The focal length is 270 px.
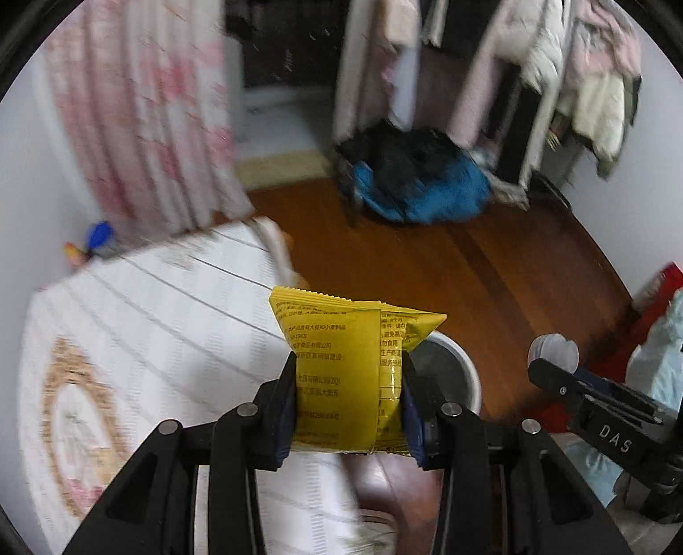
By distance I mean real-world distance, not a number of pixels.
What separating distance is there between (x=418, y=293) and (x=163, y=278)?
2.532 feet

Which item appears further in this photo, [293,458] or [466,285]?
[466,285]

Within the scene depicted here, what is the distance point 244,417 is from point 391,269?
2.999 ft

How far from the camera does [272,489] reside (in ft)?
0.697

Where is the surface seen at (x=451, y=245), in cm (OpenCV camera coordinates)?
(45.2, -13.6, 105.5)

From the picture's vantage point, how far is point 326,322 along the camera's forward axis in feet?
0.340

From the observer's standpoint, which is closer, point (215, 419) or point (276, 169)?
point (215, 419)

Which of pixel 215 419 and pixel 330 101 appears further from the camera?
pixel 330 101

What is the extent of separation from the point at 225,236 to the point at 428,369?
1.675 ft

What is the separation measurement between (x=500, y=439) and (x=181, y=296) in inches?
15.24

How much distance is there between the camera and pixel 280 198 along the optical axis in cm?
113.5

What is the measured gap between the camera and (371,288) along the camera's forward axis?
2.971 feet

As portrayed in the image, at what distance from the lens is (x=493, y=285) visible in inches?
37.46

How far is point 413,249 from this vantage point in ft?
3.350

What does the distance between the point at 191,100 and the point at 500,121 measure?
1.353 metres

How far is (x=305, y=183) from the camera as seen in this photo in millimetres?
1214

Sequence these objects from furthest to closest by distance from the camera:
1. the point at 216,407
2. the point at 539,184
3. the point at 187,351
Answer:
1. the point at 539,184
2. the point at 187,351
3. the point at 216,407

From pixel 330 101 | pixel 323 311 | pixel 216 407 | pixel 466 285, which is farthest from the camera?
pixel 330 101

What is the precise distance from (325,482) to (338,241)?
0.861 meters

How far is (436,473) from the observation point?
568 mm

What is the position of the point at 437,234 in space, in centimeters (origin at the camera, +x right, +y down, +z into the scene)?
(39.9, -18.0, 108.1)

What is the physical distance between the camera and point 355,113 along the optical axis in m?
0.956

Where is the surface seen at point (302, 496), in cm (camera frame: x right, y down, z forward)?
(-4.2, 22.5, 21.1)
